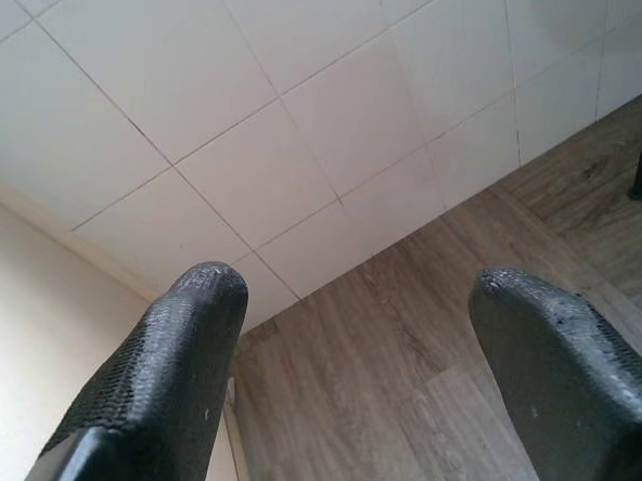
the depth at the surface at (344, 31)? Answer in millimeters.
640
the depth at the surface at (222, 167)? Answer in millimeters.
728
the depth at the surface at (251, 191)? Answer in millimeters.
780
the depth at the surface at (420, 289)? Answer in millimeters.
908
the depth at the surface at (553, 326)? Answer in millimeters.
70
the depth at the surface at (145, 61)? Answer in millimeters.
578
